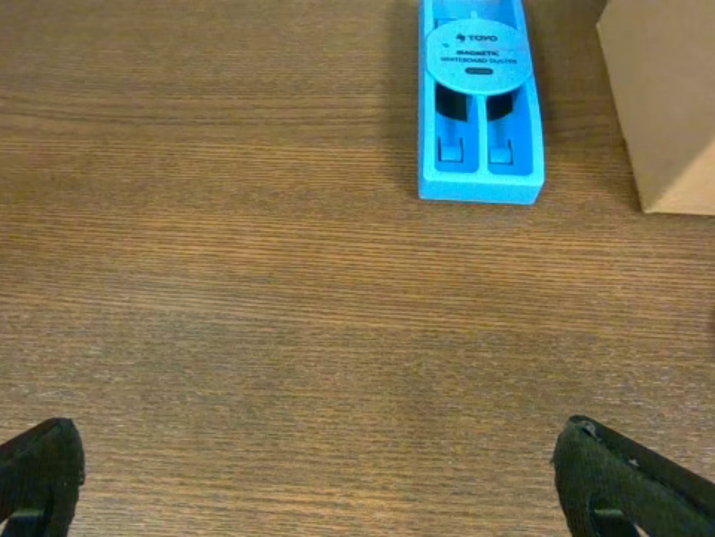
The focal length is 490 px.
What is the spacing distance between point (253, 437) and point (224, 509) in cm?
2.6

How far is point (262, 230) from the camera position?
22.3 cm

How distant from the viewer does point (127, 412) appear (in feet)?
0.600

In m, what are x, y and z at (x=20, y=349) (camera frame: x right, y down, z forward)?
(-0.143, 0.034, 0.194)

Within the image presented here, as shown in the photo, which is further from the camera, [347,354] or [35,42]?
[35,42]

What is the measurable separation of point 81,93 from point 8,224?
9.1cm

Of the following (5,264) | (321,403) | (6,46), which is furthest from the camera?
(6,46)

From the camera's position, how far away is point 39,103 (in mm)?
263

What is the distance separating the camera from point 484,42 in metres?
0.245

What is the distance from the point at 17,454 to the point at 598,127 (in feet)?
0.895

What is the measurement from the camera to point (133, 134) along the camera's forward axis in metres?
0.252

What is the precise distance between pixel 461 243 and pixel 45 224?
0.198 meters

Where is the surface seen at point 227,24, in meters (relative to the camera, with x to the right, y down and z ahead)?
(-0.081, -0.152, 0.295)

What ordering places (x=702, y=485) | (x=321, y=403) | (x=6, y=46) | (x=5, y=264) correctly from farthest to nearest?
(x=6, y=46) > (x=5, y=264) > (x=321, y=403) > (x=702, y=485)

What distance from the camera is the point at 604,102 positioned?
0.861ft

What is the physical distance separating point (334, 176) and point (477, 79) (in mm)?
81

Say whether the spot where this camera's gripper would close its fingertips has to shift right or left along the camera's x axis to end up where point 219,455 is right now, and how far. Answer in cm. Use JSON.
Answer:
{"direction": "left", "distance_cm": 4.4}

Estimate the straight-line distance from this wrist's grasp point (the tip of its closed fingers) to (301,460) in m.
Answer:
0.090

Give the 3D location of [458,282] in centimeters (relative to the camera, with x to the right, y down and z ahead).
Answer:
(4.3, 0.6, 21.1)

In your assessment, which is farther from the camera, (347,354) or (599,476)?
(347,354)

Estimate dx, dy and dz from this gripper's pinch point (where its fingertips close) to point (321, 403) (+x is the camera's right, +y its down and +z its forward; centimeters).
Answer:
(-0.7, 1.8, 9.1)

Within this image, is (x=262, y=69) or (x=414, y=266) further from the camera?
(x=262, y=69)

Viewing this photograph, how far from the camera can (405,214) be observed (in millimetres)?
228

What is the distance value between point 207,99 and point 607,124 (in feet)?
0.696

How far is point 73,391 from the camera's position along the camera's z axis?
0.186 metres

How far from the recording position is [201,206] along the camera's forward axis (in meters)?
0.230

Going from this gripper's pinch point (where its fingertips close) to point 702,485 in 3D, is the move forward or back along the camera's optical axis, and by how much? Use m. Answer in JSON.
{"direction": "back", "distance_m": 0.026}
